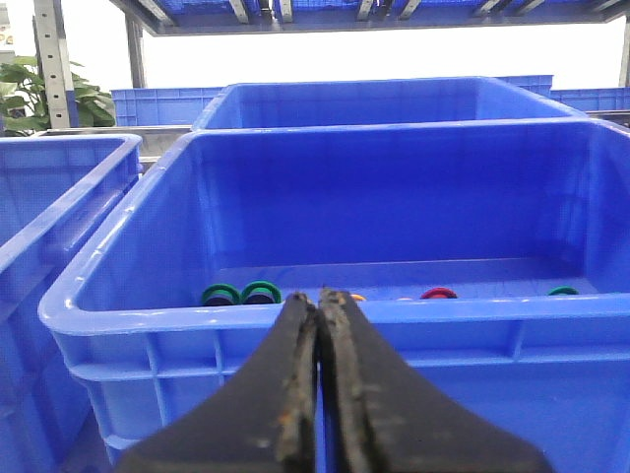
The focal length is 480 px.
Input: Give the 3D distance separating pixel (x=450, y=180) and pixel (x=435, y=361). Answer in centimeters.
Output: Approximately 32.3 centimeters.
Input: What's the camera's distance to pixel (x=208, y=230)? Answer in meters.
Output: Around 0.515 meters.
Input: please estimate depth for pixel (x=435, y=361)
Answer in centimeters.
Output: That's 22.1 centimeters.
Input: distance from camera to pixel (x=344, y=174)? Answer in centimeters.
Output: About 50.8 centimeters from the camera.
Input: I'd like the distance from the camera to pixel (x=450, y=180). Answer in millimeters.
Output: About 514 millimeters.
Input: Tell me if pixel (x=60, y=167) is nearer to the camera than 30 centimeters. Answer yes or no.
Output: no
